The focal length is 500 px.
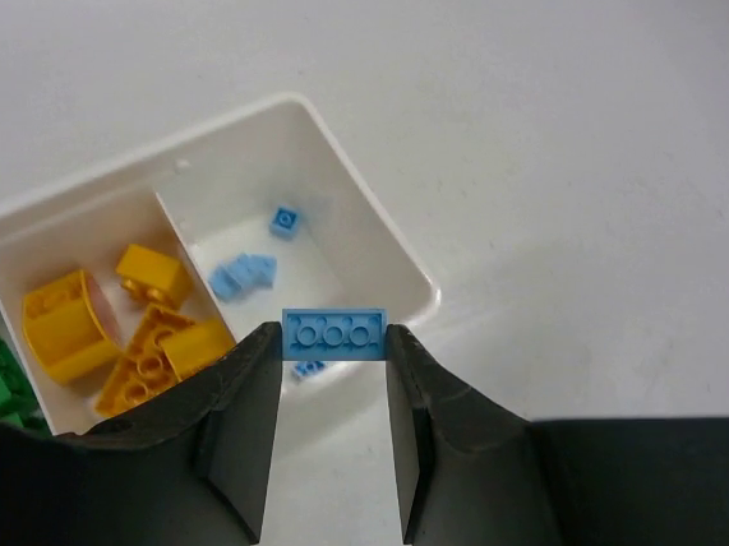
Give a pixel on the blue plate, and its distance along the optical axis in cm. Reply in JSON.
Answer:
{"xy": [333, 333], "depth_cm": 15.1}

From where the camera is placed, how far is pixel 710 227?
0.38 meters

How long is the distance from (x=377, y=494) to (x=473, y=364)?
98 mm

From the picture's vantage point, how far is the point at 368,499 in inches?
10.94

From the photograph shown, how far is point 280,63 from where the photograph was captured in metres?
0.39

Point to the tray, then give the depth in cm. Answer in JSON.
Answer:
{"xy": [379, 243], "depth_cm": 25.0}

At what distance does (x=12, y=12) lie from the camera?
372 mm

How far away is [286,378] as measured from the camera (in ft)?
0.96

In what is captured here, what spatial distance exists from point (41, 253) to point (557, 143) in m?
0.36

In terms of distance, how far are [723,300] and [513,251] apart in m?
0.16

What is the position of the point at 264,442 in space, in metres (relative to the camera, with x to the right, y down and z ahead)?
(-0.023, 0.040, 0.116)

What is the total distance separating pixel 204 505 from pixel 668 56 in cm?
53.1

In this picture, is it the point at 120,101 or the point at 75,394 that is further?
the point at 120,101

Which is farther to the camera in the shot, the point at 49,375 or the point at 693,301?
the point at 693,301

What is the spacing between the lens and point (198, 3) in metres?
0.40

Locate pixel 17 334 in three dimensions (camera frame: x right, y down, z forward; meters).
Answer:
(-0.159, 0.028, 0.224)

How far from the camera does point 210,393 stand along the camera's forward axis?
0.09 m

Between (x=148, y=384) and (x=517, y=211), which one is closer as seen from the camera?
(x=148, y=384)

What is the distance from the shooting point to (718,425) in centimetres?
3.3
